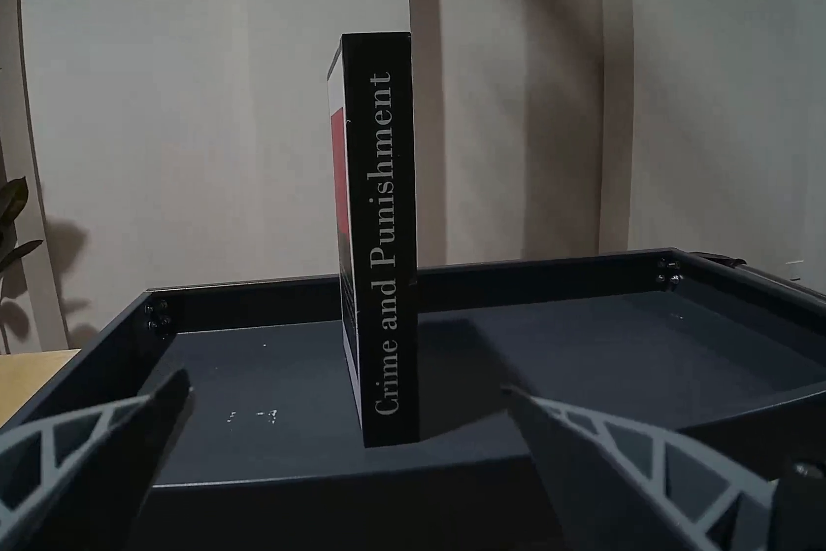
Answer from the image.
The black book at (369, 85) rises 0.262 meters from the shelf.
